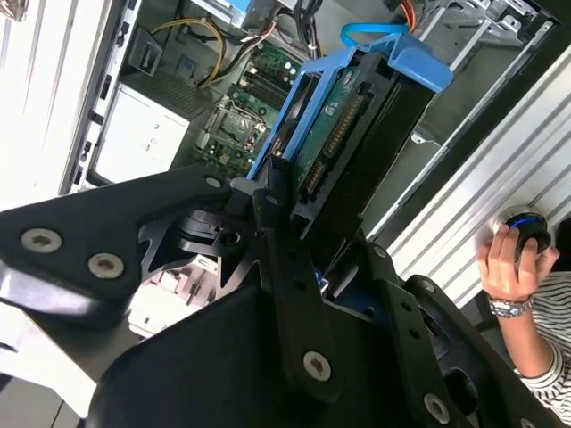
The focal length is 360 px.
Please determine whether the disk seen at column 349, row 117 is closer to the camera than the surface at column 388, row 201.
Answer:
yes
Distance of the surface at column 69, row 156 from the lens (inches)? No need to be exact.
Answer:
15 in
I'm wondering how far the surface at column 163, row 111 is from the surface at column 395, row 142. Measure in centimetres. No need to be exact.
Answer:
31 cm
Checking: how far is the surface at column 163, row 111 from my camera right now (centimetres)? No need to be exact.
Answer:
37 cm
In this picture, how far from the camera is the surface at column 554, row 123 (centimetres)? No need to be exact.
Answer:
49 cm
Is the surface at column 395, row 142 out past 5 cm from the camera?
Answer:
yes
